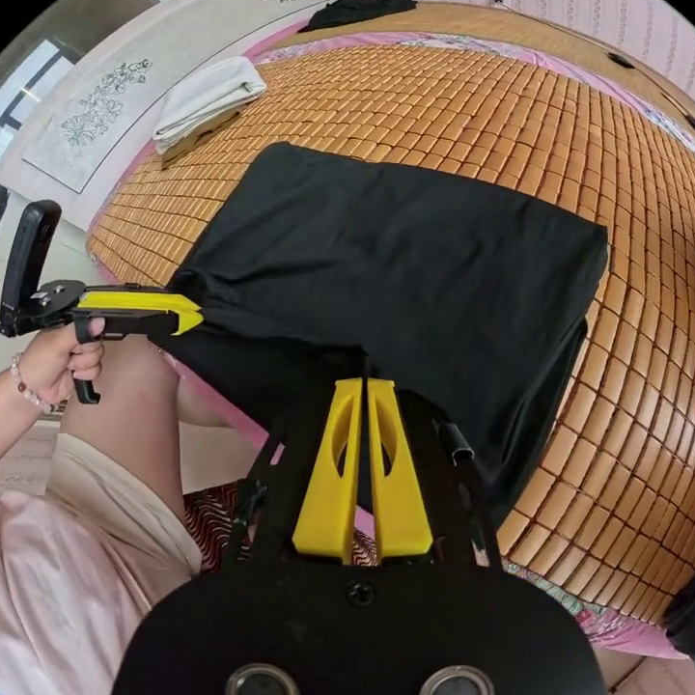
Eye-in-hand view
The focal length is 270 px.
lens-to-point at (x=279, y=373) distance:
252 mm
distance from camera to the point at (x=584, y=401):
164 mm
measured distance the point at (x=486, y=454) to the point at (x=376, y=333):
129 mm
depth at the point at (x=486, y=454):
172 mm
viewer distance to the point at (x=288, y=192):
301 mm
